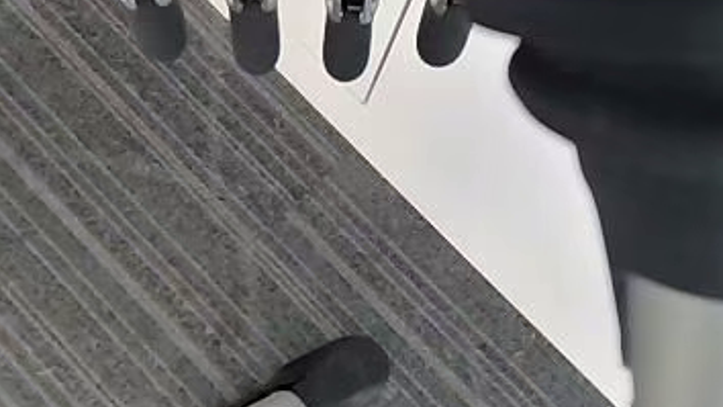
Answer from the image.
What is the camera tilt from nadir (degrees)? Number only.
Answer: 15
